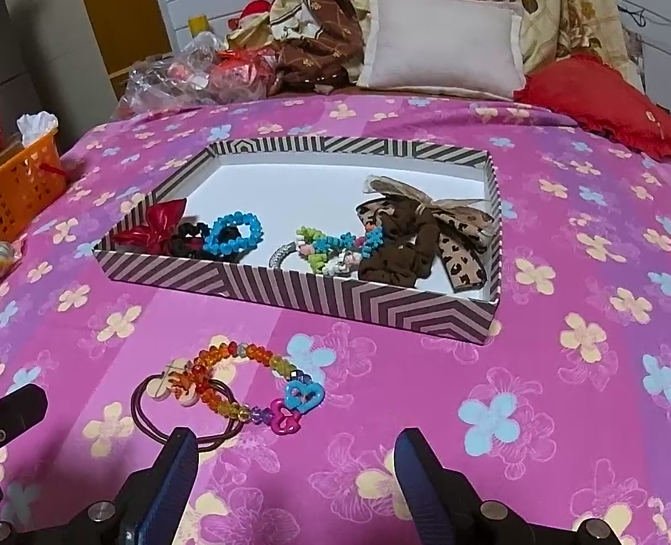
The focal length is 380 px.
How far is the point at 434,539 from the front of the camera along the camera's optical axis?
0.072 m

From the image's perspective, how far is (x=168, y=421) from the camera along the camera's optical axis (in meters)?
0.199

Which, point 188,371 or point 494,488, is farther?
point 188,371

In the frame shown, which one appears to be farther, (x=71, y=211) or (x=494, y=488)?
(x=71, y=211)

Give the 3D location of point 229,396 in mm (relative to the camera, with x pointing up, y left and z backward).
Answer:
(-72, 62, -207)

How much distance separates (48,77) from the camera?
1.225 meters

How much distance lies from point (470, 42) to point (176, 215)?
837 mm

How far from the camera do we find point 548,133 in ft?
1.702

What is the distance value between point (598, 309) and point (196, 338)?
30.0cm

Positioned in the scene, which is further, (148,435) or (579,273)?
(579,273)

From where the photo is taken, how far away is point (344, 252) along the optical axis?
291 millimetres

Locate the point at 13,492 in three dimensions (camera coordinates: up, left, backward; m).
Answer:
(-0.140, 0.217, -0.153)

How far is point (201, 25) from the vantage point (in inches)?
39.95

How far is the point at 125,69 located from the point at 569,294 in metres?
1.576

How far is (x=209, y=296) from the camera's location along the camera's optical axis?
0.920 feet

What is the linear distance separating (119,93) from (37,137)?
3.304 ft

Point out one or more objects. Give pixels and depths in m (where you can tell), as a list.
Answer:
- rainbow-beaded bracelet (250,382)
- brown-and-cream striped box (349,299): 0.233 m
- pink bedspread (595,425): 0.171 m

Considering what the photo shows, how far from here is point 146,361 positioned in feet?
0.777
